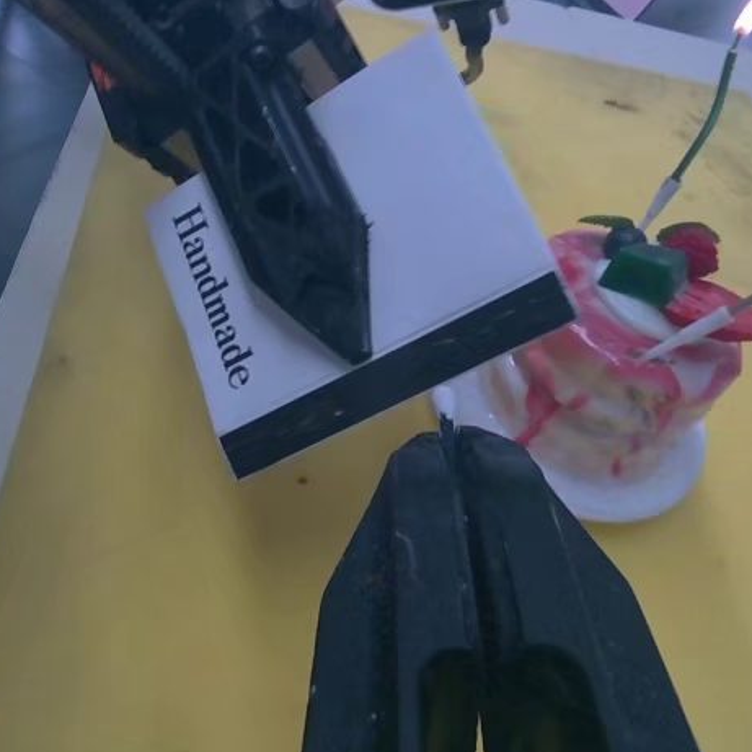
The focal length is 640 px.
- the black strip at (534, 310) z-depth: 116mm
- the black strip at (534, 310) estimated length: 75mm
